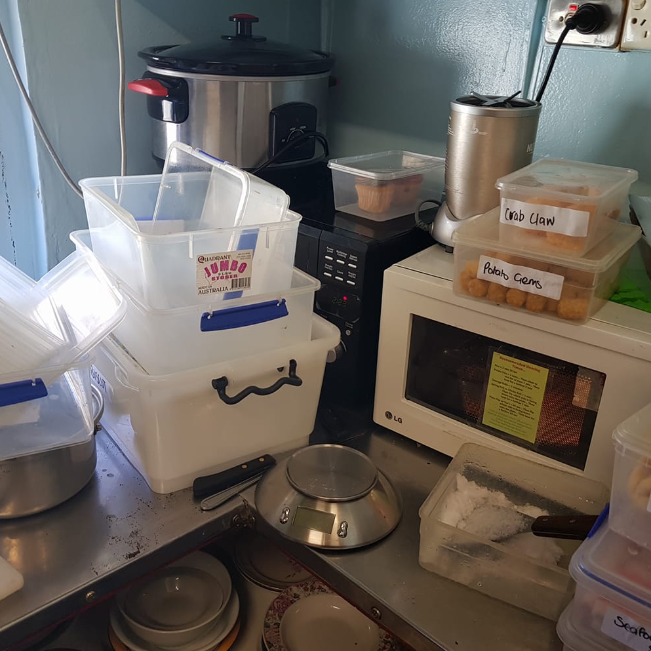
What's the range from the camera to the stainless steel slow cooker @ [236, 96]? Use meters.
1.639 meters
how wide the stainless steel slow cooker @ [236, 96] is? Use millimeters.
349 millimeters
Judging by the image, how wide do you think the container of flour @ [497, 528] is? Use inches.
8.4 inches
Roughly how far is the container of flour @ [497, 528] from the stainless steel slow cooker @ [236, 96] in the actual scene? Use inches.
34.0 inches
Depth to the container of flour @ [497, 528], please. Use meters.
1.308 meters
